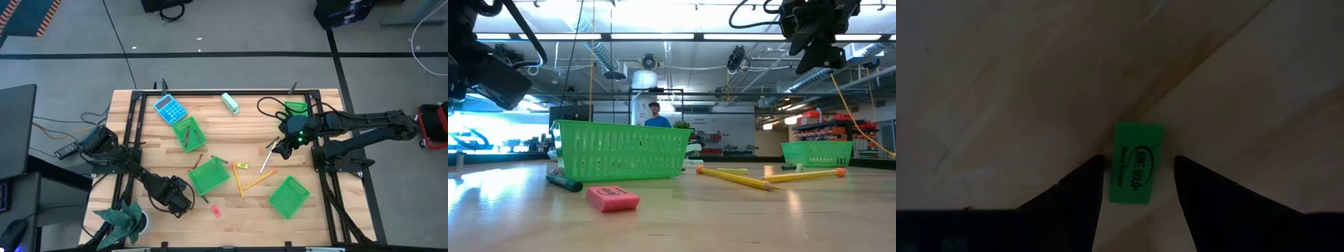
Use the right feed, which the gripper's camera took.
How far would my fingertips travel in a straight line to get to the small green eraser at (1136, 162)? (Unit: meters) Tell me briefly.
The small green eraser at (1136, 162) sits 0.004 m from the gripper's fingertips.

